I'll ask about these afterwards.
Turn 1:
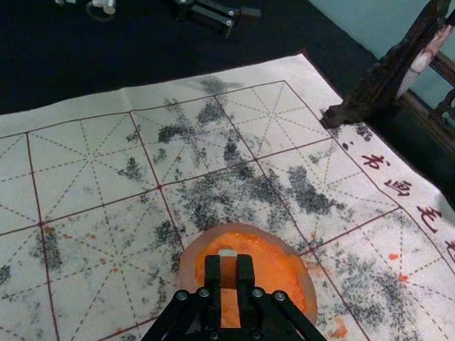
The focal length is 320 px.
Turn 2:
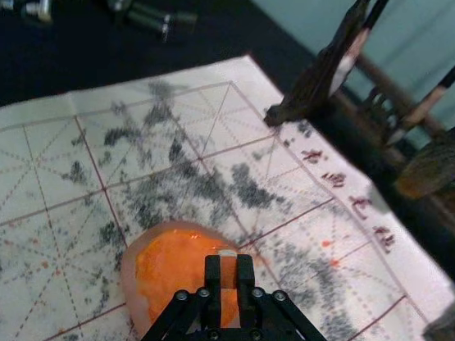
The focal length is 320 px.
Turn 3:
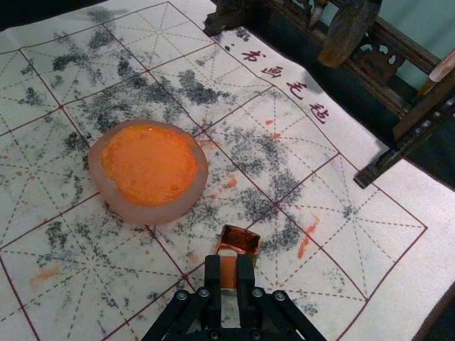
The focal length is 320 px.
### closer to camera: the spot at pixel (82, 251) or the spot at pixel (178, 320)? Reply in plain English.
The spot at pixel (178, 320) is nearer the lens.

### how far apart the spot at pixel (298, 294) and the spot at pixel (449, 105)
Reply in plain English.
Around 181 millimeters.

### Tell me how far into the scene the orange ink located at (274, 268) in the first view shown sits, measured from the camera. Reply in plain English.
Looks like 241 millimeters.

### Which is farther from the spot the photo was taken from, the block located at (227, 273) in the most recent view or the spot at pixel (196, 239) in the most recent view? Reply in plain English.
I think the spot at pixel (196, 239) in the most recent view.

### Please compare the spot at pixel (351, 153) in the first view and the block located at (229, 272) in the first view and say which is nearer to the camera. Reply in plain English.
The block located at (229, 272) in the first view is closer.

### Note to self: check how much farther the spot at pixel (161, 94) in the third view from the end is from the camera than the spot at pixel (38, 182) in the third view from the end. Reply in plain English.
Roughly 87 millimeters farther from the camera.

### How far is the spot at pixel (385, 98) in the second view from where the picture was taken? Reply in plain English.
That's 296 millimeters.

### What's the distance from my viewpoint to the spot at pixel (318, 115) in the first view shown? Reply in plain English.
I'd estimate 372 millimeters.

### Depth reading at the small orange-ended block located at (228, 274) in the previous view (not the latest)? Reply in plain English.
It's about 154 millimeters away.

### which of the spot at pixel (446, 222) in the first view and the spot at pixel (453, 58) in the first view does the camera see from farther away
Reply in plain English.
The more distant is the spot at pixel (453, 58) in the first view.

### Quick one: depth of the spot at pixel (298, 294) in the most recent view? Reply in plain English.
The depth is 247 millimeters.

